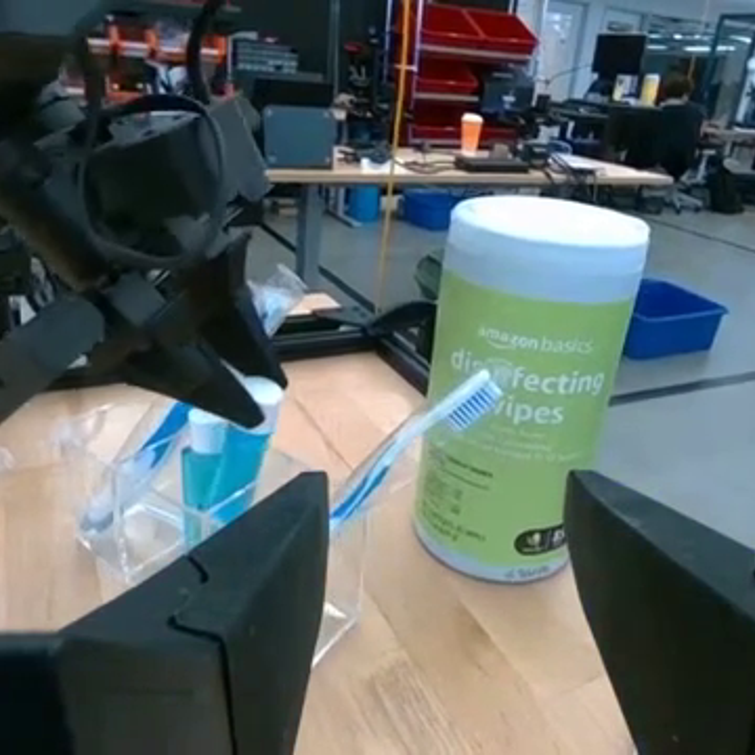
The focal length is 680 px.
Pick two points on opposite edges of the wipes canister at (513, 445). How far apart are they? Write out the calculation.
Actual size ≈ 22.2 cm
Edge pixels: (491, 579), (554, 200)
Size in pixels = sqrt((554 - 491)^2 + (579 - 200)^2) = 384 px
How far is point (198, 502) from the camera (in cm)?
37.2
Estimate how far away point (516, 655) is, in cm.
36.2
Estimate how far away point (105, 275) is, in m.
0.28
